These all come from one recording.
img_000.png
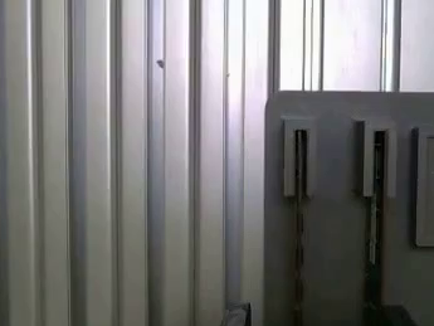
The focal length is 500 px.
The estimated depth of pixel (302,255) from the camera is 9.5 inches.
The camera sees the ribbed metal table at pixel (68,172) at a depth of 10.3 inches.
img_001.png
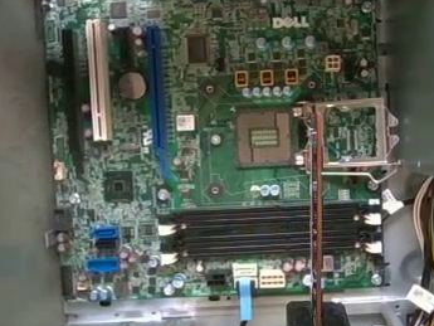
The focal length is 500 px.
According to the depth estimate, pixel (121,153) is 15.1 inches from the camera.
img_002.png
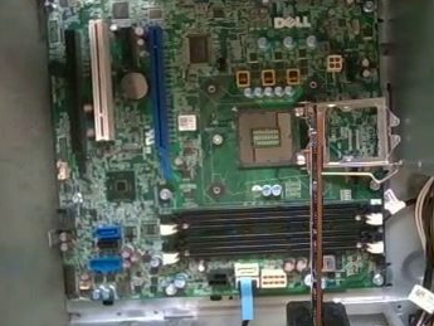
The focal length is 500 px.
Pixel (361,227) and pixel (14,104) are 10.0 inches apart.
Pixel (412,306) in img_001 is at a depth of 14.4 inches.
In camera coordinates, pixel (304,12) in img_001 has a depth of 14.3 inches.
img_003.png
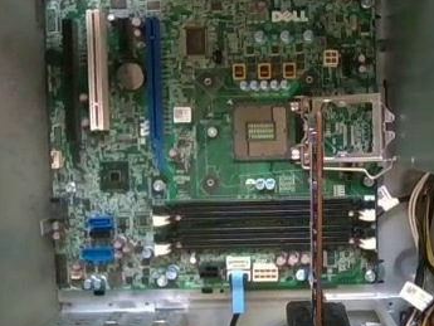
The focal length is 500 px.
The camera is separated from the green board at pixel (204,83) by 14.7 inches.
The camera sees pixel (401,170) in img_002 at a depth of 14.5 inches.
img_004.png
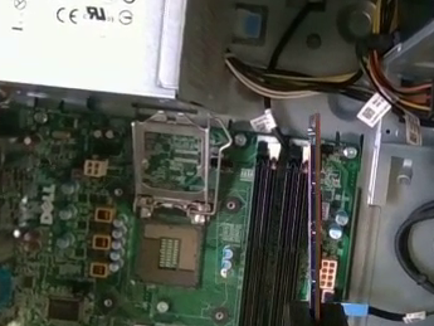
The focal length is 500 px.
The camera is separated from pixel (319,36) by 12.8 inches.
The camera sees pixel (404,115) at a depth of 11.4 inches.
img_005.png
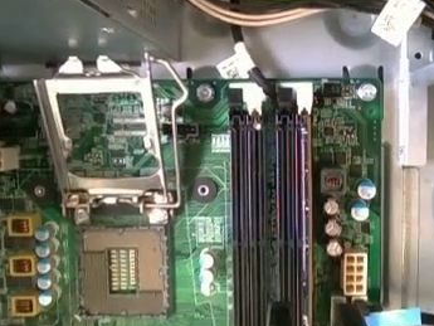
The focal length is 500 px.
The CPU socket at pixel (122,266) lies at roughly 9.2 inches from the camera.
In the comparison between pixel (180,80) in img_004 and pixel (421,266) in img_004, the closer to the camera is pixel (180,80) in img_004.
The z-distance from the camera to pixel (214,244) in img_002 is 14.8 inches.
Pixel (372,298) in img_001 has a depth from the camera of 14.7 inches.
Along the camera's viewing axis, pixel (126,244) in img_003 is 15.2 inches out.
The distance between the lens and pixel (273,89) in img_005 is 8.4 inches.
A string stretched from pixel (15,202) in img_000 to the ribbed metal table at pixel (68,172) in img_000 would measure 1.2 inches.
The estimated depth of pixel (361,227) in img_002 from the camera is 14.1 inches.
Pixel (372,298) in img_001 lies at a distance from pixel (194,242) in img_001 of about 5.7 inches.
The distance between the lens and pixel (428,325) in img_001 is 13.5 inches.
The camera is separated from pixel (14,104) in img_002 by 13.6 inches.
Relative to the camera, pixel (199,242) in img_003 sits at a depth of 14.9 inches.
